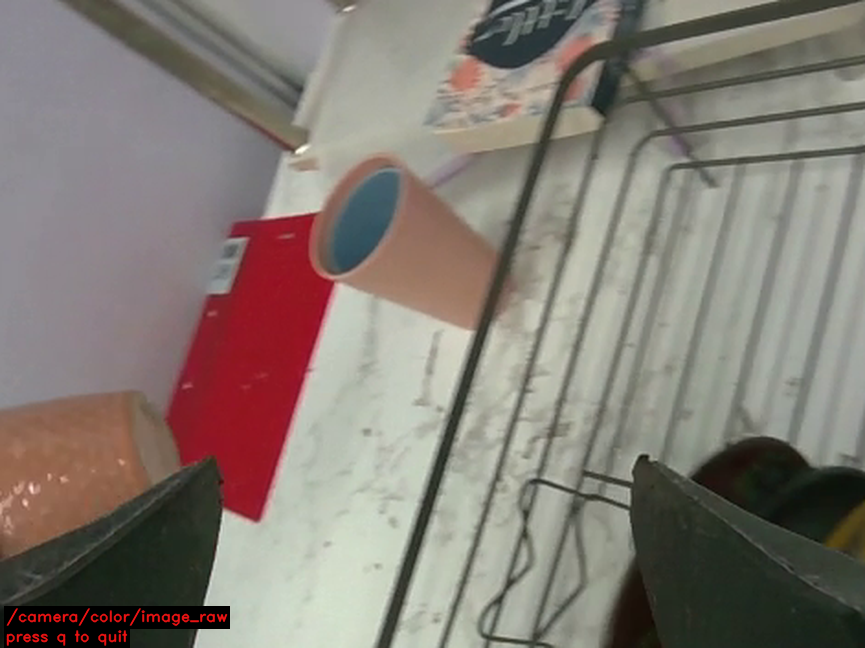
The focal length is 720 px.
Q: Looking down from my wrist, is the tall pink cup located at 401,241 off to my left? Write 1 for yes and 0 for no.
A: 1
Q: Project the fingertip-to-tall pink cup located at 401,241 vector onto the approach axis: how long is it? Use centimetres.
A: 26.2 cm
